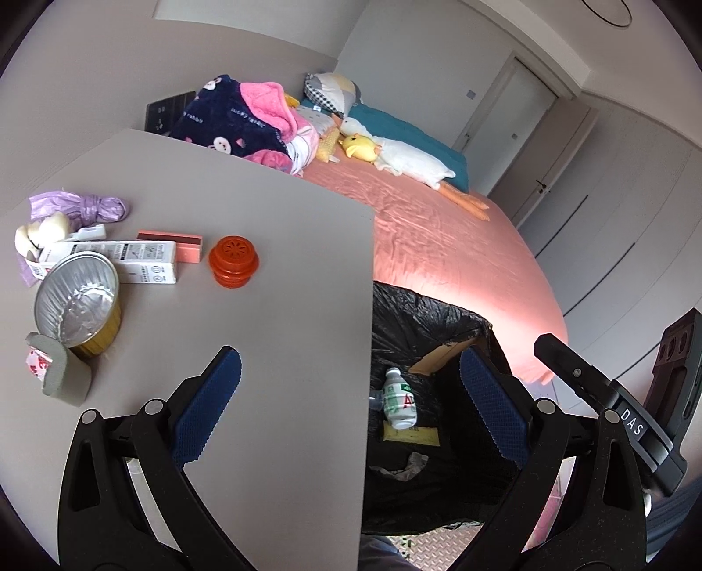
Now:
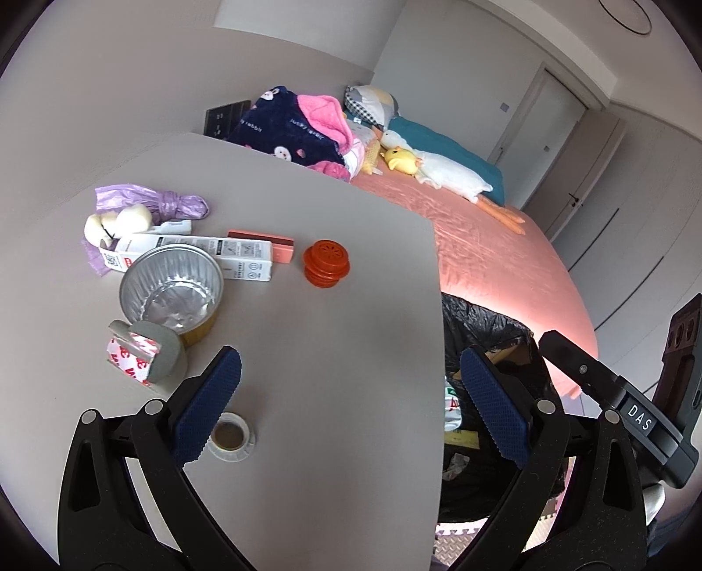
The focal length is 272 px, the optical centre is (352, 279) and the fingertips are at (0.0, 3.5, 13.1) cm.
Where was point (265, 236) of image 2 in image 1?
[173, 235]
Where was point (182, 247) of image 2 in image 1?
[89, 255]
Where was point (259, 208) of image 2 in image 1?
[179, 205]
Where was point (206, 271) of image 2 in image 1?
[110, 277]
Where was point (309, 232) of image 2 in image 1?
[230, 228]
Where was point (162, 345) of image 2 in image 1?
[52, 357]
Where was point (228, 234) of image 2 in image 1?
[138, 236]
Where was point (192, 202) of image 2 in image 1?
[110, 204]
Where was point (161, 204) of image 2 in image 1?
[82, 209]
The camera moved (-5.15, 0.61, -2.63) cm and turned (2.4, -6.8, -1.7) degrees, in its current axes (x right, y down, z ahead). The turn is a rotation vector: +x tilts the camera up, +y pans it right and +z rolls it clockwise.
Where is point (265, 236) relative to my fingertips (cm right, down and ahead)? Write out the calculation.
Match in image 1: (173, 235)
Lens distortion: too large to triangulate
Estimated depth ≈ 24.9 cm
Right of the camera ≈ -8.3 cm
Down from the camera ≈ -4.2 cm
Offset = (right, down, depth) - fingertips = (-8.3, -4.2, 24.9) - (0.0, 3.5, 13.1) = (-8.3, -7.7, 11.8) cm
Between the fingers? no
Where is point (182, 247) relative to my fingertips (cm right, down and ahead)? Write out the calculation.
Match in image 1: (89, 255)
Lens distortion: too large to triangulate
Estimated depth ≈ 18.4 cm
Right of the camera ≈ -13.5 cm
Down from the camera ≈ -2.5 cm
Offset = (right, down, depth) - fingertips = (-13.5, -2.5, 18.4) - (0.0, 3.5, 13.1) = (-13.5, -6.0, 5.3) cm
Between the fingers? no
